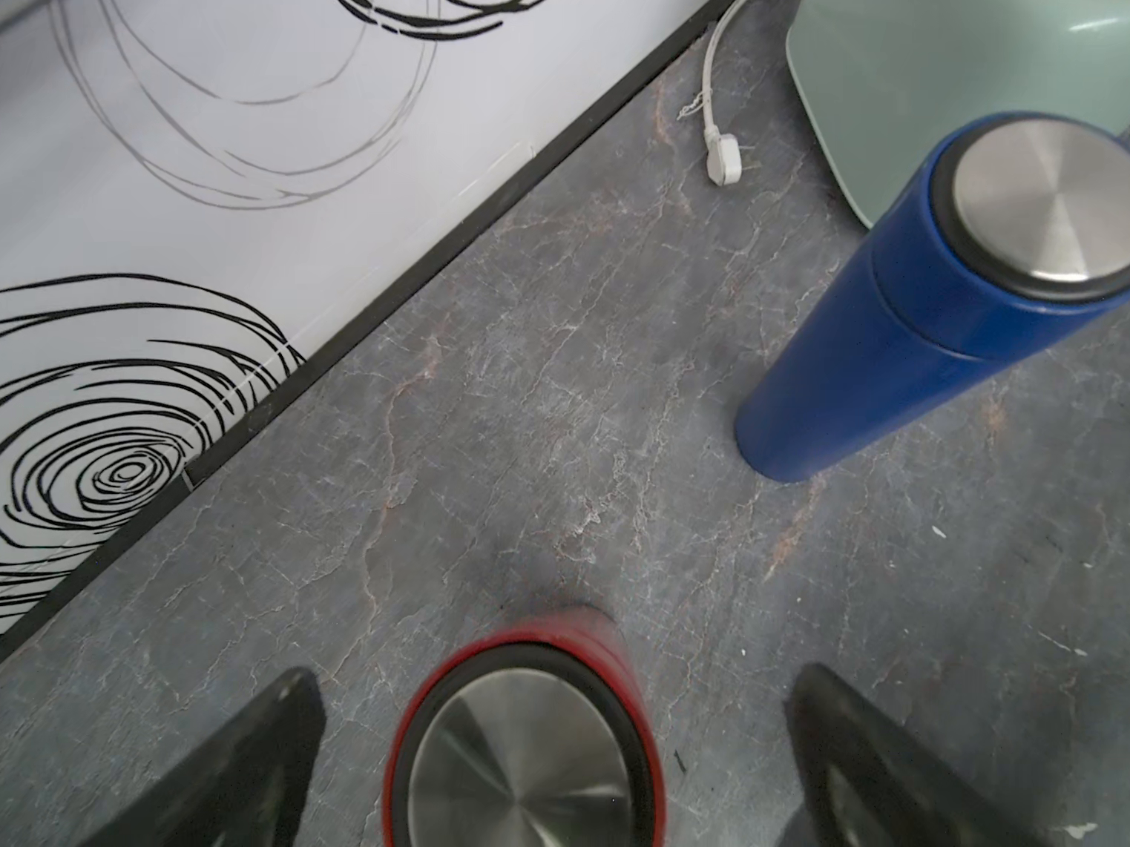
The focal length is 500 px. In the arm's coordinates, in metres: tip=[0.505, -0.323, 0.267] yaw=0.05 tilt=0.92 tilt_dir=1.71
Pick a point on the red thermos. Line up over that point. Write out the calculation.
Red thermos: at (523, 765)
Going straight down, the gripper lands at: (564, 683)
Offset right in the image ≈ -0.010 m
Offset up in the image ≈ -0.015 m
Image right, in the arm's axes = (cos(yaw), sin(yaw)) = (cos(0.05), sin(0.05)) = (0.999, 0.050)
Image up, in the arm's axes = (-sin(yaw), cos(yaw)) = (-0.050, 0.999)
Move = offset right × image right + offset up × image up = -0.010 × (0.999, 0.050) + (-0.015) × (-0.050, 0.999) = (-0.009, -0.015) m
New position = tip + move = (0.505, -0.323) + (-0.009, -0.015) = (0.496, -0.338) m
Distance to move = √((-0.009)² + (-0.015)²) = 0.017 m
Lined up before moving (within 0.02 m)? 0.017 < 0.02, so yes
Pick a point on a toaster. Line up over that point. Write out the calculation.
Toaster: at (964, 57)
Going straight down, the gripper lands at: (564, 683)
Offset right in the image ≈ 0.212 m
Offset up in the image ≈ 0.275 m
Image right, in the arm's axes = (cos(yaw), sin(yaw)) = (cos(0.05), sin(0.05)) = (0.999, 0.050)
Image up, in the arm's axes = (-sin(yaw), cos(yaw)) = (-0.050, 0.999)
Move = offset right × image right + offset up × image up = 0.212 × (0.999, 0.050) + 0.275 × (-0.050, 0.999) = (0.198, 0.285) m
New position = tip + move = (0.505, -0.323) + (0.198, 0.285) = (0.703, -0.038) m
Distance to move = √(0.198² + 0.285²) = 0.347 m
Lined up before moving (within 0.02 m)? 0.347 ≥ 0.02, so no
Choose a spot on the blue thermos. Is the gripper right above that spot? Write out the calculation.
Blue thermos: at (924, 327)
Going straight down, the gripper lands at: (564, 683)
Offset right in the image ≈ 0.114 m
Offset up in the image ≈ 0.092 m
Image right, in the arm's axes = (cos(yaw), sin(yaw)) = (cos(0.05), sin(0.05)) = (0.999, 0.050)
Image up, in the arm's axes = (-sin(yaw), cos(yaw)) = (-0.050, 0.999)
Move = offset right × image right + offset up × image up = 0.114 × (0.999, 0.050) + 0.092 × (-0.050, 0.999) = (0.109, 0.098) m
New position = tip + move = (0.505, -0.323) + (0.109, 0.098) = (0.614, -0.225) m
Distance to move = √(0.109² + 0.098²) = 0.147 m
Lined up (within 0.02 m)? 0.147 ≥ 0.02, so no
